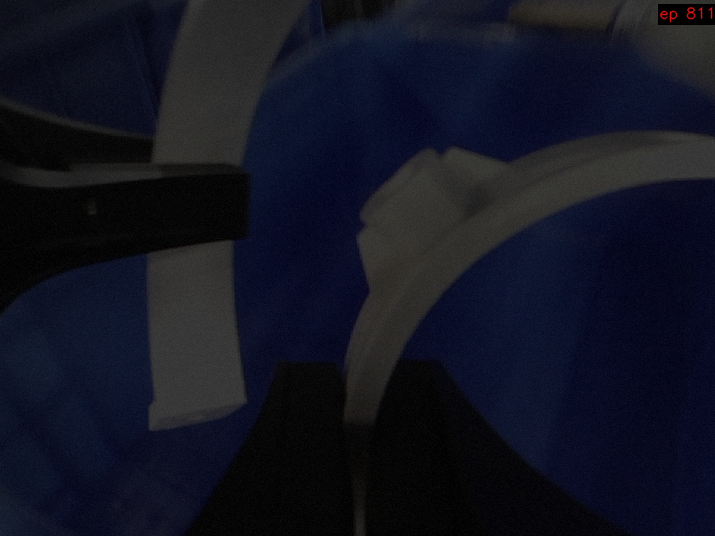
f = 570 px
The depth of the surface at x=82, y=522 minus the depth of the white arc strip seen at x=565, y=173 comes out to 20.3 cm.
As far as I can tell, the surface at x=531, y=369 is 37.3 cm from the camera.
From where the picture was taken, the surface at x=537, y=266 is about 44.3 cm away.
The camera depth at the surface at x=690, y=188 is 41.5 cm.
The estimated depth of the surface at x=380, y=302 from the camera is 10.4 cm.
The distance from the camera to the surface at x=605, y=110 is 41.3 cm.
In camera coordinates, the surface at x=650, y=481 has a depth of 31.1 cm.
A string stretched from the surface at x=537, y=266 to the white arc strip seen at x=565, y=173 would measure 36.3 cm.
